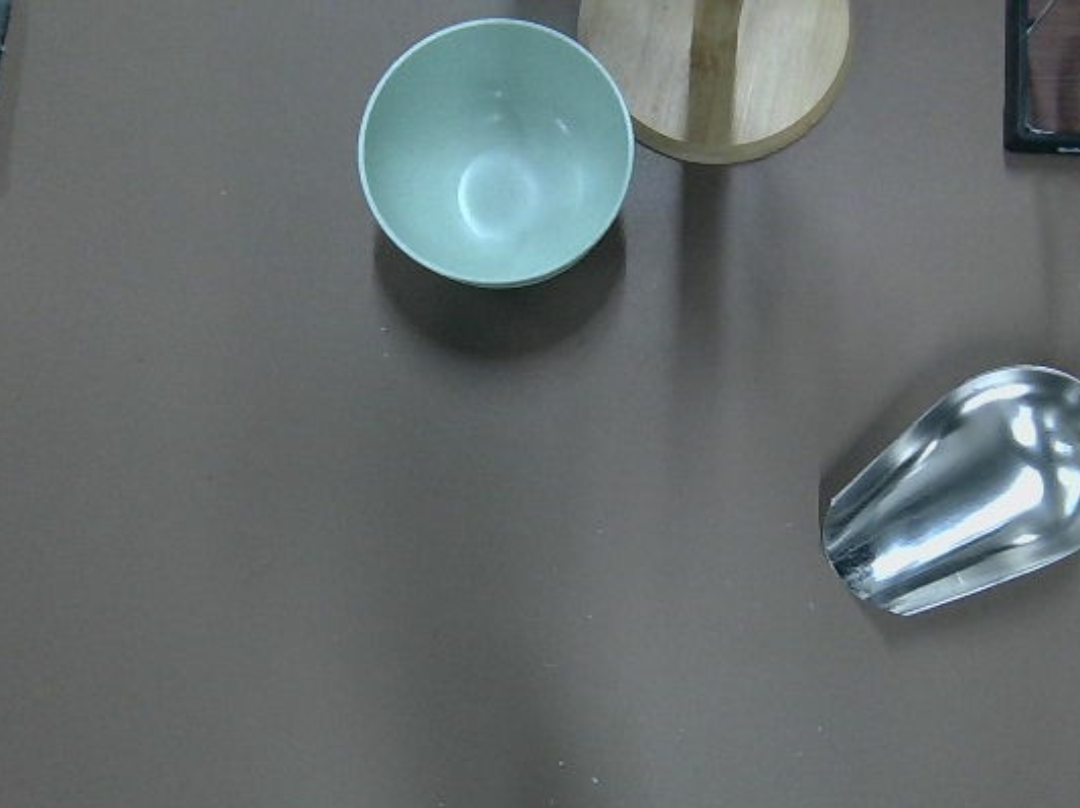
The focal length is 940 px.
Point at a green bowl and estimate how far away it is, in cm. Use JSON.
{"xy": [497, 152], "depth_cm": 50.5}
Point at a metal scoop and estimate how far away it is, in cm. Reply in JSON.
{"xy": [983, 489], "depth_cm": 46.6}
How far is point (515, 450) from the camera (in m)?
0.498
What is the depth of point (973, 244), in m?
0.506
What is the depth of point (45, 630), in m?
0.490
